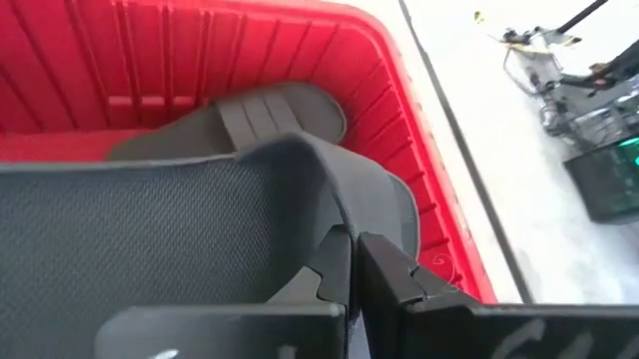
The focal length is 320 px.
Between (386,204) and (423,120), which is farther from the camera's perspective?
(423,120)

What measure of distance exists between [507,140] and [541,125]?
463 millimetres

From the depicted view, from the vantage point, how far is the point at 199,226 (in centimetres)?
12.9

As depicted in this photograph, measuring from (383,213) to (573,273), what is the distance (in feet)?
7.65

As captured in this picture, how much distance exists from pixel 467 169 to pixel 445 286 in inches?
78.28

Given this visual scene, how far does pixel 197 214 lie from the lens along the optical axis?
128mm

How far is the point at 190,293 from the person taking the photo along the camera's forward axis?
0.13m

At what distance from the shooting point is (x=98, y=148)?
373mm

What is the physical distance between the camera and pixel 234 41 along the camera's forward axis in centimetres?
30.5

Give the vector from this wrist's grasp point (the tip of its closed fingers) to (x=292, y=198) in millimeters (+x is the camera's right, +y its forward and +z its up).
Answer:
(-22, 27, 11)

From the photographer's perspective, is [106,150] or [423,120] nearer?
[423,120]

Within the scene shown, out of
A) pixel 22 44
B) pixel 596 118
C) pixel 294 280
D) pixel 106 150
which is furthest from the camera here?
pixel 596 118

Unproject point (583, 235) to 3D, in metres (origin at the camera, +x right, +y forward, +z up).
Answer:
(1.682, 2.044, -0.351)

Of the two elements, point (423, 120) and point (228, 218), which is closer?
point (228, 218)

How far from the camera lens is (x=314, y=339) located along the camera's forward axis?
0.04 meters

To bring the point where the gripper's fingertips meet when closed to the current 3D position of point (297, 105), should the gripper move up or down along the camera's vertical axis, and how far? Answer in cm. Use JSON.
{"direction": "up", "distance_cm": 9.9}

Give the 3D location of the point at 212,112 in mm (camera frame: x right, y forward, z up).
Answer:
(-115, 346, 74)

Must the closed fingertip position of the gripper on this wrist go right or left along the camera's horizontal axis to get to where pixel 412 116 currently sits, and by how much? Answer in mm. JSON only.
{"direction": "right", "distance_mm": 78}

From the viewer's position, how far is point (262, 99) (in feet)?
1.09

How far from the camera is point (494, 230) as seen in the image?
1.76 meters

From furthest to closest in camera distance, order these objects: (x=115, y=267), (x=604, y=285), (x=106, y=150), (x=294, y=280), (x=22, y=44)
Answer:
1. (x=604, y=285)
2. (x=106, y=150)
3. (x=22, y=44)
4. (x=115, y=267)
5. (x=294, y=280)

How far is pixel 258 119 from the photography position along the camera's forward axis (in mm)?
321

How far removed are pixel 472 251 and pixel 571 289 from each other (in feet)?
6.86

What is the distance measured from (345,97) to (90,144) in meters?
0.30

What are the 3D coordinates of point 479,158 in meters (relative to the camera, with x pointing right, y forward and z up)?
(0.957, 1.929, 0.136)

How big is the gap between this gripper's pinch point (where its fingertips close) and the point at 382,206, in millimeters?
28

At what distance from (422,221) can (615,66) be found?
3.15 m
